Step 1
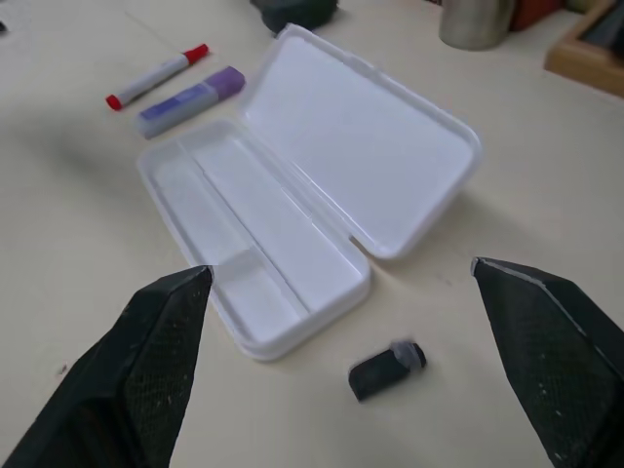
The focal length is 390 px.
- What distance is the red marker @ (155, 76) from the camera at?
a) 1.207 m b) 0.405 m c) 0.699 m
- b)
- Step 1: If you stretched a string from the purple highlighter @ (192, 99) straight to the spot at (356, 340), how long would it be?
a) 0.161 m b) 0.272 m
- b)
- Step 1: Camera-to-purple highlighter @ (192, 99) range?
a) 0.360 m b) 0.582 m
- a)
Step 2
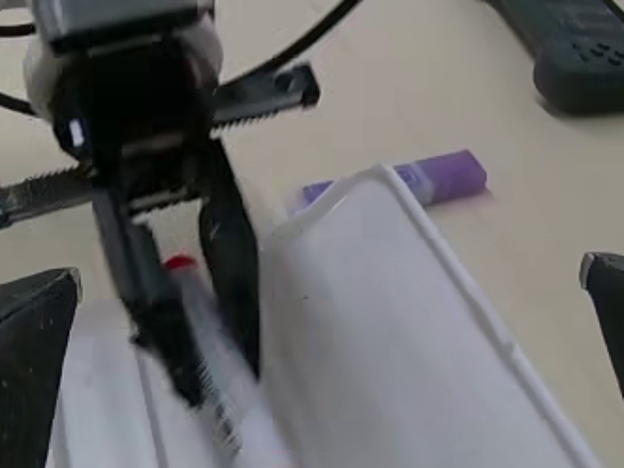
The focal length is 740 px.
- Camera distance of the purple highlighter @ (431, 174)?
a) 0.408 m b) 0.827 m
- a)
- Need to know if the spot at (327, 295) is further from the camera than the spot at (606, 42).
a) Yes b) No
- b)
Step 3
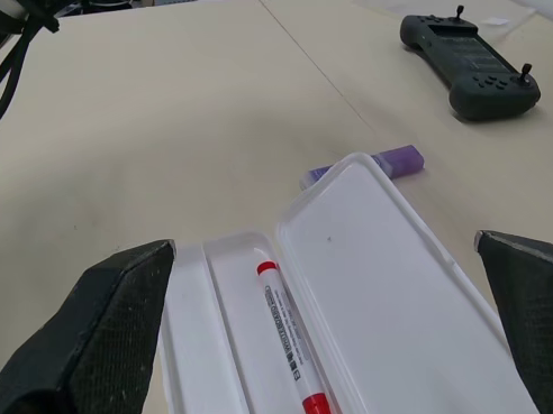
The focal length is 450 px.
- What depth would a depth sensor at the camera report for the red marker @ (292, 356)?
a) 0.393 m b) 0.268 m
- b)
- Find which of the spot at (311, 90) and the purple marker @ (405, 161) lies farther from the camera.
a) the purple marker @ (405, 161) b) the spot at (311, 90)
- b)
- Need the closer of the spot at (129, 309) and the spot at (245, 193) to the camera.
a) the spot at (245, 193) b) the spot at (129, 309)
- b)
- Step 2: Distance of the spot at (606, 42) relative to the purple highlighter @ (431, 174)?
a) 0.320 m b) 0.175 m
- b)
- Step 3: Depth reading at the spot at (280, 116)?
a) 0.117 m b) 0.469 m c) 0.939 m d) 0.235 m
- b)
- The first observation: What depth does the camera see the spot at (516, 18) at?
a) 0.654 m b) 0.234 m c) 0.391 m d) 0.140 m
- c)
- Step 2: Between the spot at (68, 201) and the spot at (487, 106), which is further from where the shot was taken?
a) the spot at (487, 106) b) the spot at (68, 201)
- a)
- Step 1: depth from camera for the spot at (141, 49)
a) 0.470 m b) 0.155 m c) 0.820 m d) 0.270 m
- a)
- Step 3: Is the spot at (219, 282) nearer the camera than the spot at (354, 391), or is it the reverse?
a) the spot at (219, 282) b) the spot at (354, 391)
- b)
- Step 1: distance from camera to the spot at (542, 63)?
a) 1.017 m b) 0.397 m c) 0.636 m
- b)
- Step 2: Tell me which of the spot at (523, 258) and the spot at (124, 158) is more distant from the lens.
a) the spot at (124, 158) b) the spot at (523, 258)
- b)
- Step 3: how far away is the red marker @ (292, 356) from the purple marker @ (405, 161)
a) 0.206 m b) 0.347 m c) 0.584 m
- a)
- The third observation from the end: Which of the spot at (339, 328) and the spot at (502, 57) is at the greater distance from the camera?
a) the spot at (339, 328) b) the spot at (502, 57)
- b)
